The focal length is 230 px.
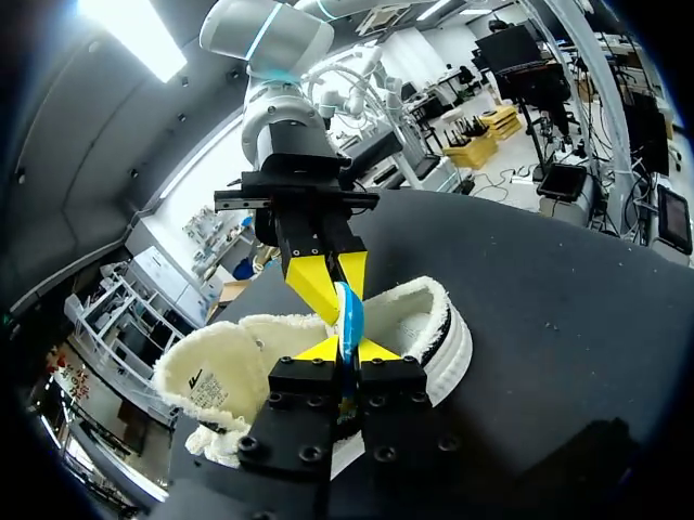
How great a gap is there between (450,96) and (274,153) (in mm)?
6157

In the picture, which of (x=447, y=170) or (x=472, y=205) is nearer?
(x=472, y=205)

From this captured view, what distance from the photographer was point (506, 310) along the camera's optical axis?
0.130m

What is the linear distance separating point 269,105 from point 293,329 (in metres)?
0.210

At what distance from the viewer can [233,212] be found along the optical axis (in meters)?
4.230

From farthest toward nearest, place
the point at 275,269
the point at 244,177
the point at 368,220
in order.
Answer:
1. the point at 275,269
2. the point at 368,220
3. the point at 244,177

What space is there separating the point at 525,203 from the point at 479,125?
1.083 meters

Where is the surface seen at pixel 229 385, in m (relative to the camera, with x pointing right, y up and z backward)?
(-0.076, -0.083, -0.113)

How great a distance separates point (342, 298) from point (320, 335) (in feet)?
0.132

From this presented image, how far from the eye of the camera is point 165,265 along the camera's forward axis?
10.651ft

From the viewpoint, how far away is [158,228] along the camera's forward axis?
11.611 ft

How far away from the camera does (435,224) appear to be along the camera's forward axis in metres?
0.264

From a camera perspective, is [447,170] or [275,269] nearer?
[275,269]

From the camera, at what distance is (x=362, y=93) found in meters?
1.112

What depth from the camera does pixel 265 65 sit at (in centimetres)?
19.4

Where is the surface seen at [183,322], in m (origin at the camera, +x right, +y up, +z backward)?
(-2.691, -1.108, -2.901)

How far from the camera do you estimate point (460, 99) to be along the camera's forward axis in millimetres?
4223

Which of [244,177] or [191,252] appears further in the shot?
[191,252]

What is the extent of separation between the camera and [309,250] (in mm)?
134

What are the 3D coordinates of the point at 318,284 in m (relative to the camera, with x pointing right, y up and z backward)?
(-0.017, -0.016, -0.124)

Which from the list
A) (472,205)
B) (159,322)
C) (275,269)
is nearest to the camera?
(472,205)

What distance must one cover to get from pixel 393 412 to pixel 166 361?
10.8 cm

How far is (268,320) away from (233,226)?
4.809m
